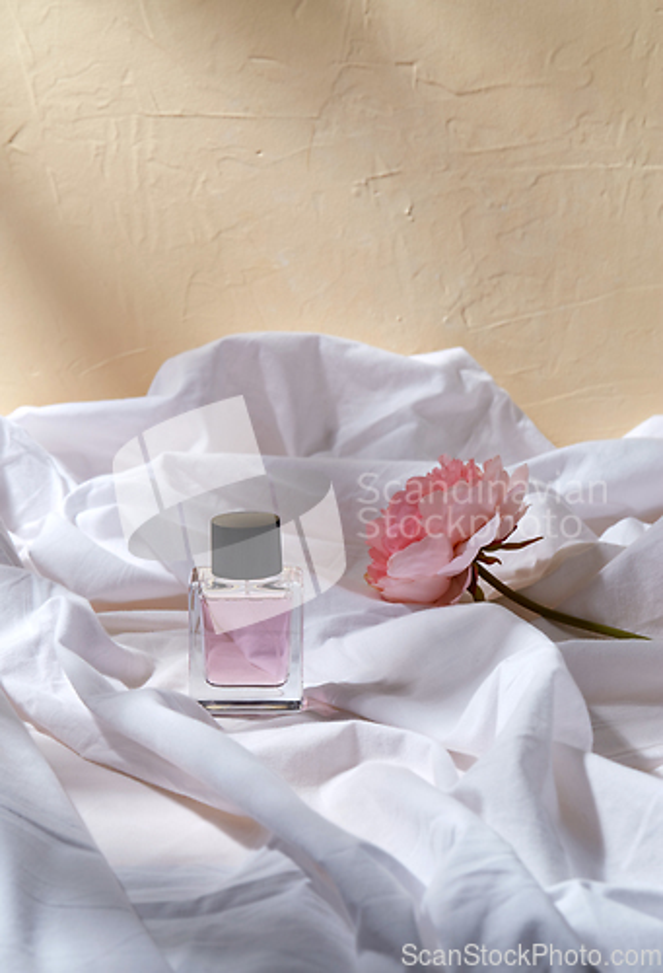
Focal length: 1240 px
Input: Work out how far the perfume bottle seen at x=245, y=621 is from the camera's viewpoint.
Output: 60.5 centimeters
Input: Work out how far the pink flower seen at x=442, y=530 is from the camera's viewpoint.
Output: 61.7 centimeters
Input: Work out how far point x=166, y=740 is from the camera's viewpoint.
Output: 50.8 centimeters
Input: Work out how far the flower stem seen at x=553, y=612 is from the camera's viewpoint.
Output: 64.2 centimeters
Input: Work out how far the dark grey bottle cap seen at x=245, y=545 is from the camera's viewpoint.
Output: 58.1 centimeters
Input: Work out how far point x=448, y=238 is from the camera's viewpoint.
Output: 86.0 centimeters
